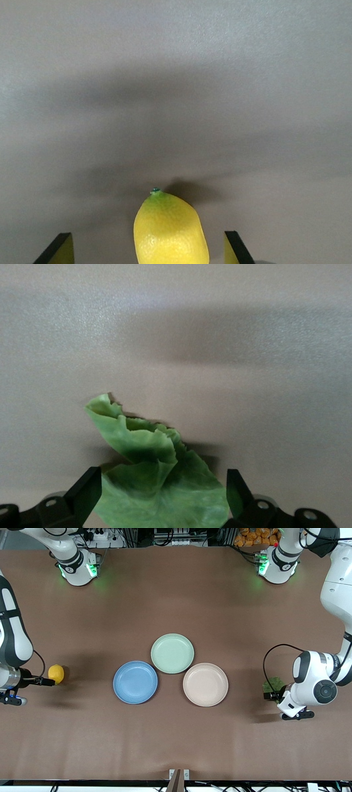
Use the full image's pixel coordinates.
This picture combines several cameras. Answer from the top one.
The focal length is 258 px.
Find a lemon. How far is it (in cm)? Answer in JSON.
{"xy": [171, 243], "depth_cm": 19.8}
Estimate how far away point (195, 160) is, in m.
0.23
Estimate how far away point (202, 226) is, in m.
0.25
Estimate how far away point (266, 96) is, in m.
0.21
